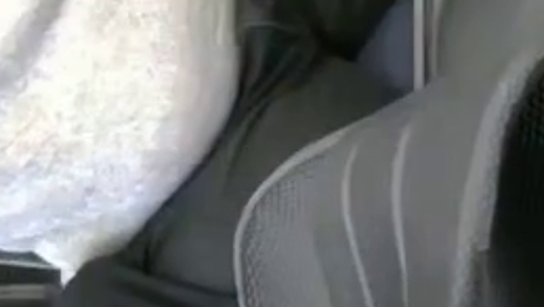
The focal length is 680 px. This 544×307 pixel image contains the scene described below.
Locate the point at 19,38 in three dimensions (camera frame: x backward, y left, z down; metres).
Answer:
(-0.650, 0.224, -0.101)

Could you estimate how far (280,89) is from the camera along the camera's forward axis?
0.720 m

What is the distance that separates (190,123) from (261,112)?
74 mm

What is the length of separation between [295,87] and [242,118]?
0.064 m

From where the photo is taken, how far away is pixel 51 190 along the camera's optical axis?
0.703 metres

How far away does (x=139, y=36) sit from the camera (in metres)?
0.683

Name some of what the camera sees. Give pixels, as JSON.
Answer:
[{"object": "ribbed strap", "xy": [377, 219]}]

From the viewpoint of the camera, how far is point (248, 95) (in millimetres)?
727

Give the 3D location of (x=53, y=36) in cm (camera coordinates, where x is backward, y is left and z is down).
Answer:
(-66.9, 20.0, -10.6)

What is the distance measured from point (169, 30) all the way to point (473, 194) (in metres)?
0.633

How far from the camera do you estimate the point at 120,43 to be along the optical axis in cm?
68.0

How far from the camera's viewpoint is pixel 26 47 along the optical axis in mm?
657

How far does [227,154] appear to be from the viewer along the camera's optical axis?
725 mm

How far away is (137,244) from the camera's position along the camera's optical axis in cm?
78.5

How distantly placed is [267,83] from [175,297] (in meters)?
0.255
